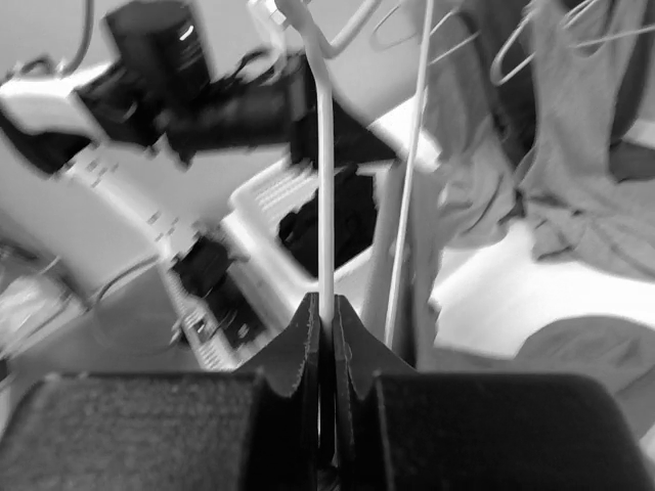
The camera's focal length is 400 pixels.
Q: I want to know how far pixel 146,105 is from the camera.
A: That's 33.2cm.
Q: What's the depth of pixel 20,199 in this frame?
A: Roughly 72.3cm from the viewpoint.
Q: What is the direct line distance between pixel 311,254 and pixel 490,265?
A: Around 27.7cm.
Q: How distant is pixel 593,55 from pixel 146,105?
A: My estimate is 50.1cm.
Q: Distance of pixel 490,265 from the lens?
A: Maybe 59.8cm.
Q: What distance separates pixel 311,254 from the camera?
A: Estimated at 65.4cm.
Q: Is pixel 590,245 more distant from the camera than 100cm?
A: No.
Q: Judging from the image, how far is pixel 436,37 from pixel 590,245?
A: It's about 34.5cm.
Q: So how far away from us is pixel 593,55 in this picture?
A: Approximately 47.3cm.
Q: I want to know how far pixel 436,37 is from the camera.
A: Depth: 52.1cm.
